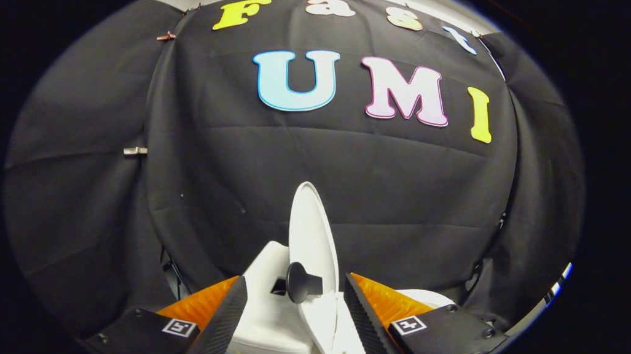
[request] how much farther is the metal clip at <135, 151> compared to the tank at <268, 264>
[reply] The extra depth of the metal clip at <135, 151> over the tank at <268, 264> is 18.3cm.
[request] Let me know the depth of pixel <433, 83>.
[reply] The distance between the camera and pixel <433, 83> comes out to 66.8cm.
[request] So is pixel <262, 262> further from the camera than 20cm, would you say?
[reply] Yes
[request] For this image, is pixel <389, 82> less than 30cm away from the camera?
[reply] No
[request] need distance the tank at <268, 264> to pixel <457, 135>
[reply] Going straight from the tank at <268, 264> to pixel <457, 135> covers 90.9cm.
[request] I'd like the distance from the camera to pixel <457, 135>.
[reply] The estimated depth of pixel <457, 135> from the camera is 70.7cm.
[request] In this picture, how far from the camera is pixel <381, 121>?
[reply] Pixel <381, 121> appears at a camera distance of 70.7cm.
